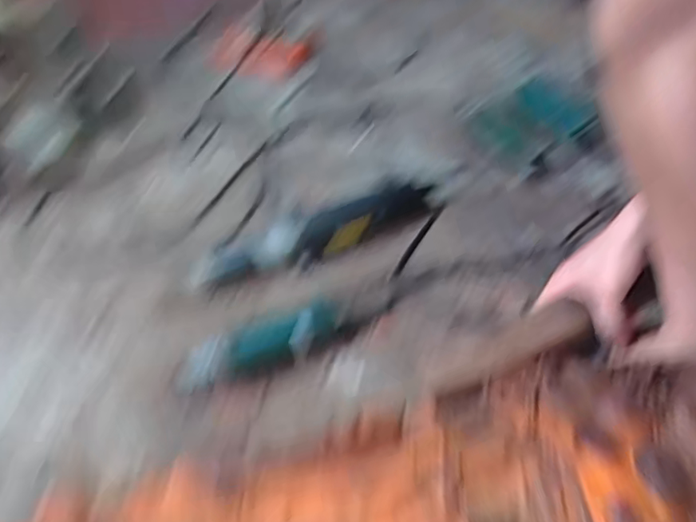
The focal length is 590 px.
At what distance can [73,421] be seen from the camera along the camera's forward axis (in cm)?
64.5

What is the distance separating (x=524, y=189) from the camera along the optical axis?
2.926 ft

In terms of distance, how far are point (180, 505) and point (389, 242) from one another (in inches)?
18.97

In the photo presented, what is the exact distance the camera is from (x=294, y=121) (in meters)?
1.01

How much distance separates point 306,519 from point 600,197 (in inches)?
25.65

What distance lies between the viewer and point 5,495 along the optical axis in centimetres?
60.5

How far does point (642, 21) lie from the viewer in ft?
1.22

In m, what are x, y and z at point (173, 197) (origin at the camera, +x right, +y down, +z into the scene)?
(-0.278, -0.101, 0.930)

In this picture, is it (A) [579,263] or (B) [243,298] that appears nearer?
(A) [579,263]

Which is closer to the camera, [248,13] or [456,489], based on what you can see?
[456,489]

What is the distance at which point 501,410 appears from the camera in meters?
0.43

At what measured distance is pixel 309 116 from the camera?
1.01m

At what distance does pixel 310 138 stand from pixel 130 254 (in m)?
0.35

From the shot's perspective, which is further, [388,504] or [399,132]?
[399,132]

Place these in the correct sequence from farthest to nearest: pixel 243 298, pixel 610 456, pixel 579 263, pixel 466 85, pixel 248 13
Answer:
pixel 248 13 > pixel 466 85 > pixel 243 298 > pixel 579 263 > pixel 610 456

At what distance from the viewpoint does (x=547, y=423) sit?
40.8 centimetres

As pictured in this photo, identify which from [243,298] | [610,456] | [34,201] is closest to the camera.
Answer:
[610,456]

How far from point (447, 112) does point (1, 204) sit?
28.78 inches

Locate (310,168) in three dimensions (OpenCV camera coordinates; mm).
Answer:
(-58, -144, 912)

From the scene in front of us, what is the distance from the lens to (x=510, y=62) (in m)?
1.13

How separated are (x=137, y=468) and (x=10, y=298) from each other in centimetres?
32.2

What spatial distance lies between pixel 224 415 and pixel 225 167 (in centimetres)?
50.8

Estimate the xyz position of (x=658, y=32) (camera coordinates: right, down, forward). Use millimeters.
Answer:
(193, -142, 367)
